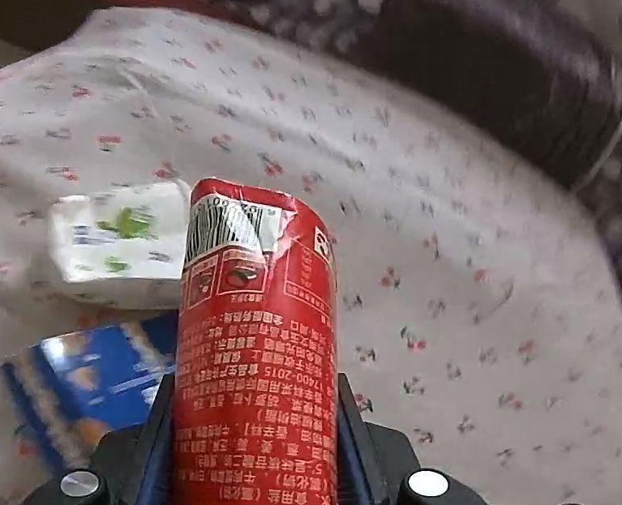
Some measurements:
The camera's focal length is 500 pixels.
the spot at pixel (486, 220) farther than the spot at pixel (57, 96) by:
5.1cm
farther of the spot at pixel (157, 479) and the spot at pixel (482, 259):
the spot at pixel (482, 259)
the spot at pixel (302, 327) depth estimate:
10.1cm
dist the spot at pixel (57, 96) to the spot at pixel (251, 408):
32.4cm
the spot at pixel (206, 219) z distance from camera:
11.2cm
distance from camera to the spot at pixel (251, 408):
8.8cm
